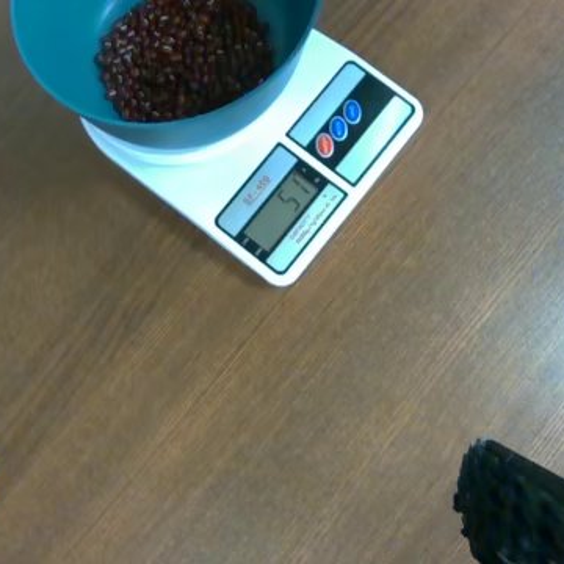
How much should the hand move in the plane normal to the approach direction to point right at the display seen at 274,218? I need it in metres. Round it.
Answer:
0.03 metres to the right / 0.03 metres down
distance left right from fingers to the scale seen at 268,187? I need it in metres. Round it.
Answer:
0.02 metres to the right
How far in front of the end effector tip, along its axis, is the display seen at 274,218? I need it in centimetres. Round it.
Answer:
23 centimetres
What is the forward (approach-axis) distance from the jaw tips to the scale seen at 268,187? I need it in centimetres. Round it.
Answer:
25 centimetres
